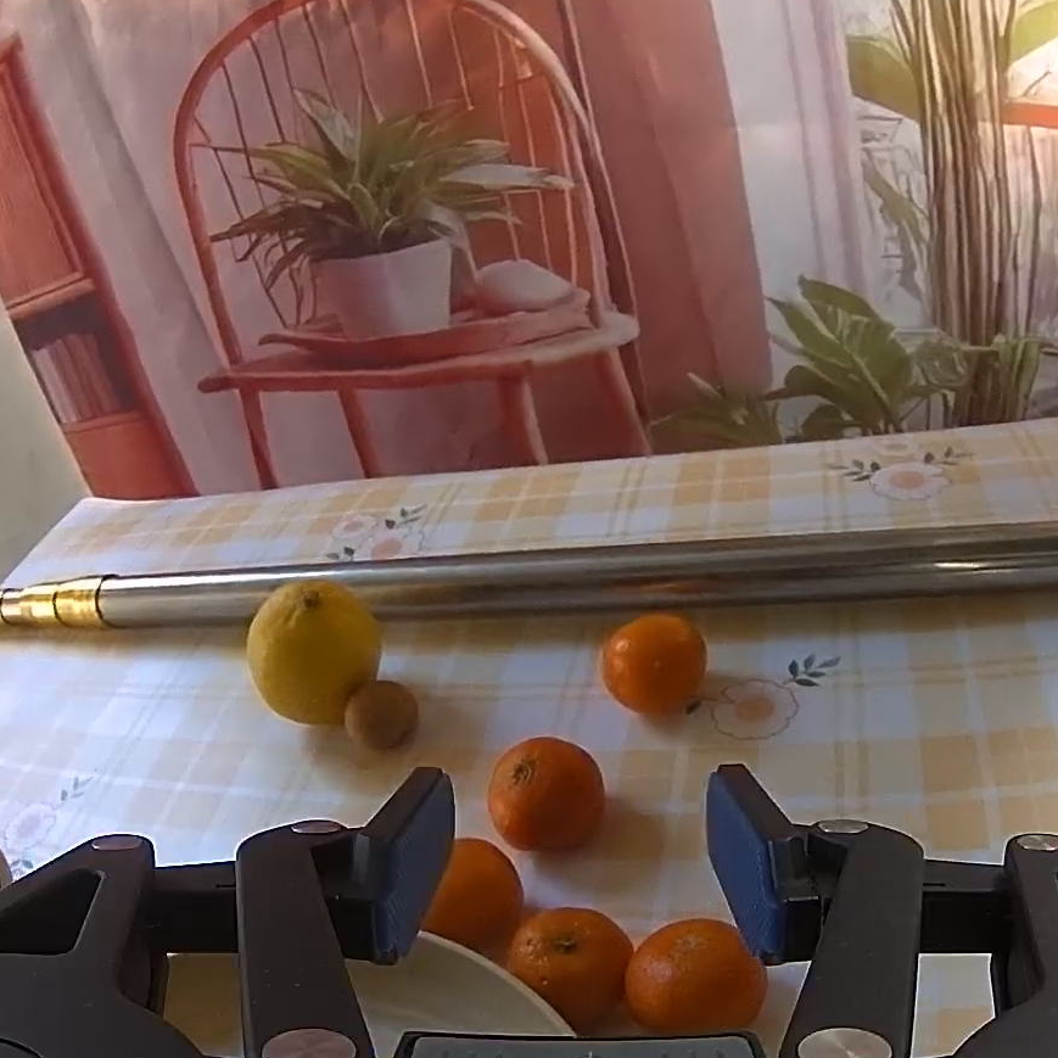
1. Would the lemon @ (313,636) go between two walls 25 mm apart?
No
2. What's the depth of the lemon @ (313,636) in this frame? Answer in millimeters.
337 mm.
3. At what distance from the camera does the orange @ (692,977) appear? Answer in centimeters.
Looks like 21.7 cm.
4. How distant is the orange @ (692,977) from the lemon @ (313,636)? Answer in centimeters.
It's about 19.4 cm.
